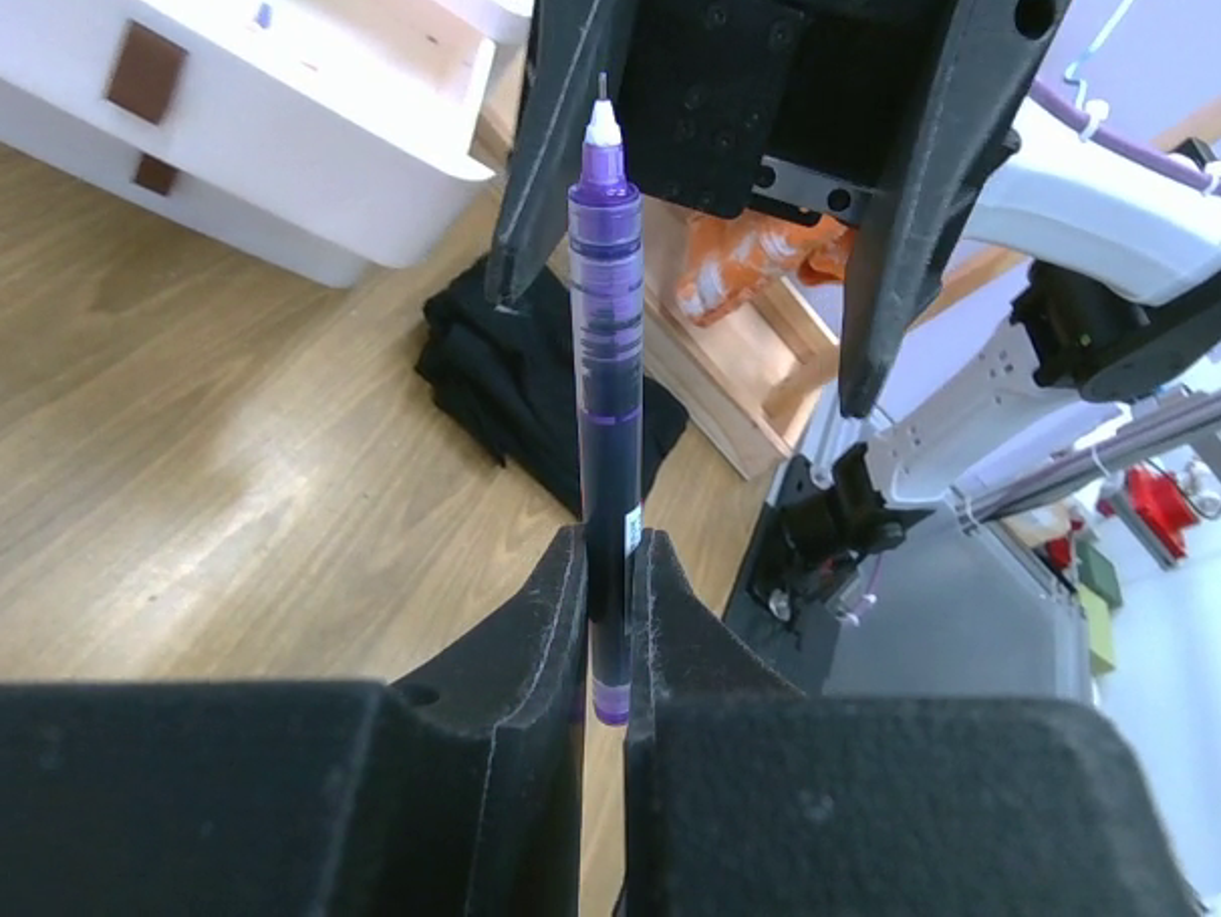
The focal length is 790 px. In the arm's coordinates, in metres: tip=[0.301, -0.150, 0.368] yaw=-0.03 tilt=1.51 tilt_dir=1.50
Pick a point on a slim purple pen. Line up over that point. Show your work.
Slim purple pen: pixel (607, 263)
Going straight down, the gripper lands at: (189, 815)
Gap right in the image ≈ -0.038 m (measured parallel to the ground, though from here the point appears right of the landing spot)
Gap up in the image ≈ 0.006 m
Image right, in the arm's axes = (cos(yaw), sin(yaw)) = (cos(-0.03), sin(-0.03)) = (1.000, -0.030)
Image up, in the arm's axes = (-sin(yaw), cos(yaw)) = (0.030, 1.000)
Move = gap right · image right + gap up · image up = -0.038 · (1.000, -0.030) + 0.006 · (0.030, 1.000) = (-0.038, 0.007) m
Target = tip + move = (0.301, -0.150) + (-0.038, 0.007) = (0.263, -0.143) m
Length of the move = √((-0.038)² + 0.007²) = 0.039 m
Lined up before moving (within 0.02 m)? 0.039 ≥ 0.02, so no
